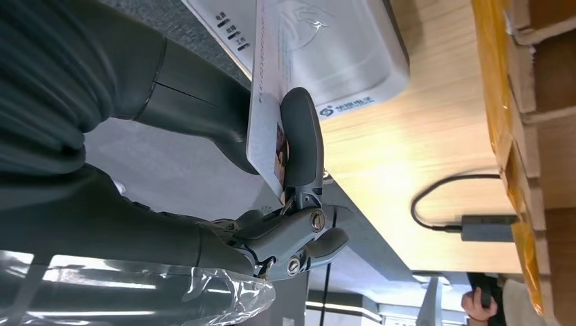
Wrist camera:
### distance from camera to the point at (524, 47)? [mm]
86mm

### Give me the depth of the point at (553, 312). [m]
0.135m

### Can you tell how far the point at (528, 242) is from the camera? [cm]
12.8cm

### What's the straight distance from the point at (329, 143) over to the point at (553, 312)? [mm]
189mm

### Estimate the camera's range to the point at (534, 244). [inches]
4.8in

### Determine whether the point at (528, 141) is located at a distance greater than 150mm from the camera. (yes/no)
No

